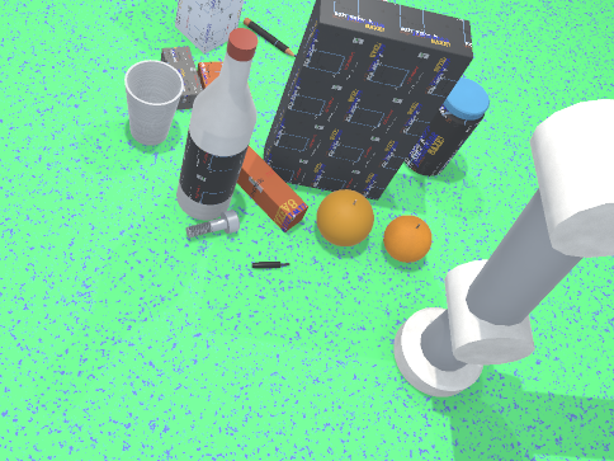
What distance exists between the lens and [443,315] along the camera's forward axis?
32.65 inches

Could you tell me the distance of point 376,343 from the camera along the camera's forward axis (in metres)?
0.90

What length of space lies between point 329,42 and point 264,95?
12.49 inches

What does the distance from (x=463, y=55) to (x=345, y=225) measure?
0.855 feet

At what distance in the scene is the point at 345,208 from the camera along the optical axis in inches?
35.64

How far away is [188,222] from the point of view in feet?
2.99

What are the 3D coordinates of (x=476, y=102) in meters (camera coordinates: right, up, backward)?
(0.231, 0.176, -0.953)

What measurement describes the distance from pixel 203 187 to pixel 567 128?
0.45 metres

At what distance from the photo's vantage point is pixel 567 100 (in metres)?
1.24

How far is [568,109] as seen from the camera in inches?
21.84

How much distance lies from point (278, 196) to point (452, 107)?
26.5cm

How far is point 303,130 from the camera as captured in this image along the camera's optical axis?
0.89 metres

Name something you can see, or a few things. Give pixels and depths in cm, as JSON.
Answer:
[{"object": "bolt", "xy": [216, 225], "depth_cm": 89.7}, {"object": "marker", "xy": [268, 37], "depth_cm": 111.2}, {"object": "bottle", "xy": [220, 133], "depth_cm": 76.3}, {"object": "box", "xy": [363, 92], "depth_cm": 82.2}]

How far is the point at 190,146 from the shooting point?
31.87 inches

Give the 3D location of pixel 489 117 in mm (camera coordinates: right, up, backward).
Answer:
(303, 189, -1167)
